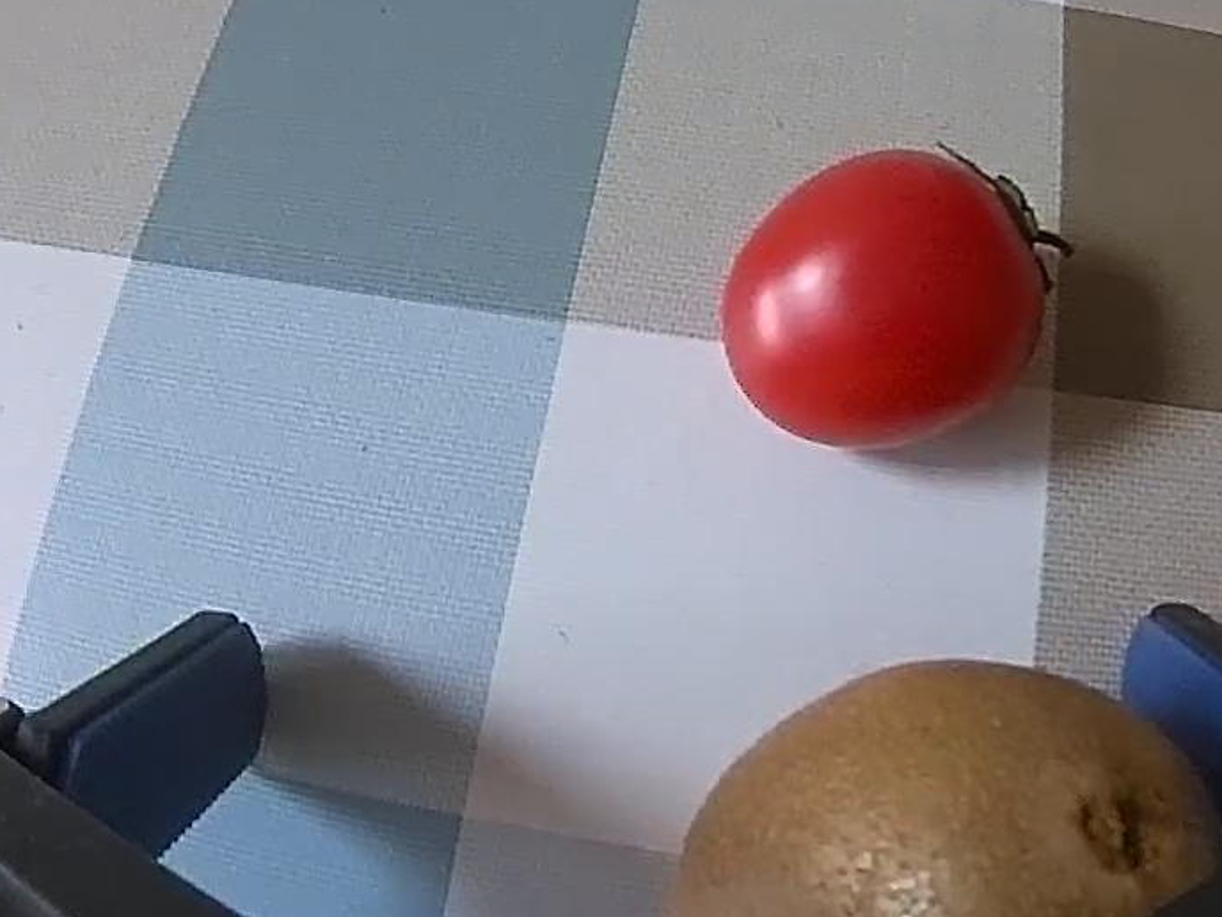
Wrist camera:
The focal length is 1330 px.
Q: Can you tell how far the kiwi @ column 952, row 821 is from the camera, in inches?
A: 4.1 in
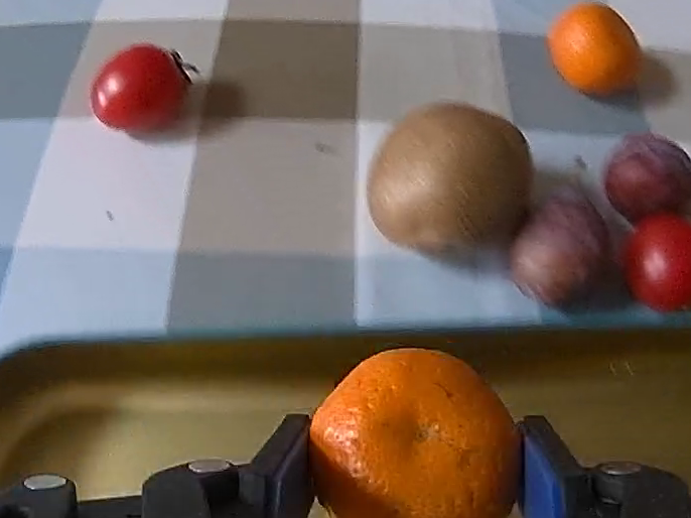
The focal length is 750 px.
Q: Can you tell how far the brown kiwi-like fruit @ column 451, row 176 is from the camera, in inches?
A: 9.3 in
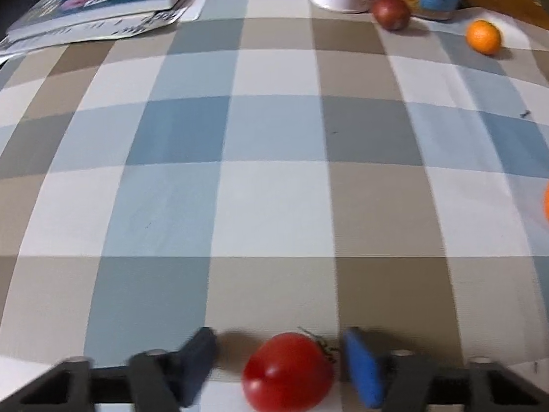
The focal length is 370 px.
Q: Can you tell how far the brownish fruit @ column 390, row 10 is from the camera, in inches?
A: 10.9 in
